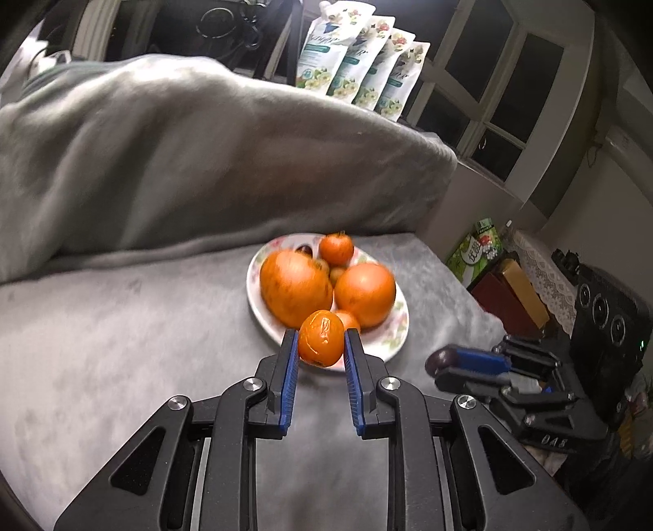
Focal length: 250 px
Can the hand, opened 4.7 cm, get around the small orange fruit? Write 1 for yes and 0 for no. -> 1
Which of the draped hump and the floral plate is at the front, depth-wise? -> The draped hump
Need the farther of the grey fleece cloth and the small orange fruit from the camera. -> The grey fleece cloth
